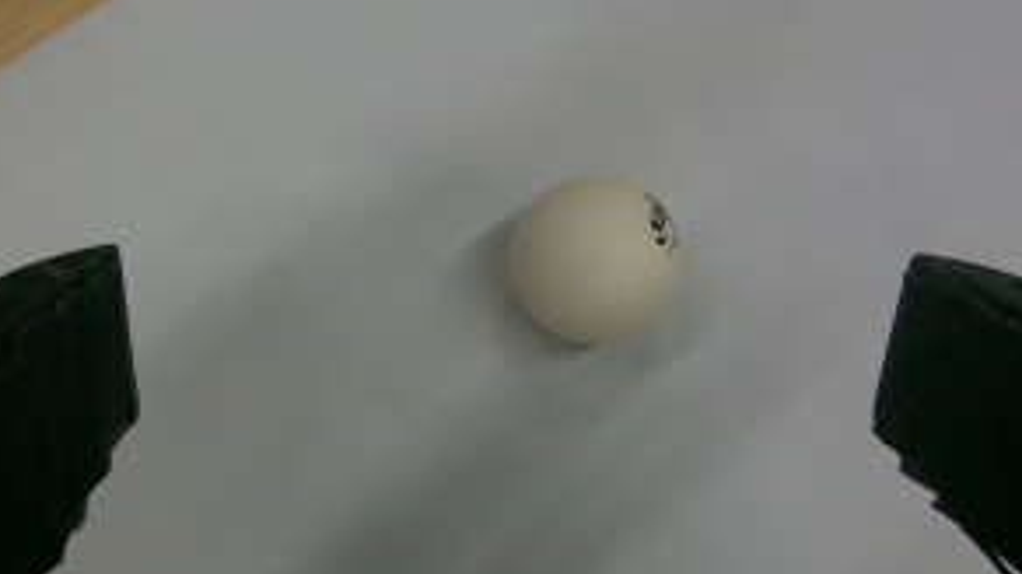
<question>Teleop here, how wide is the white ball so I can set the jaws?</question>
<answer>3.8 cm.</answer>
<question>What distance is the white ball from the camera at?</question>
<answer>16.6 cm.</answer>
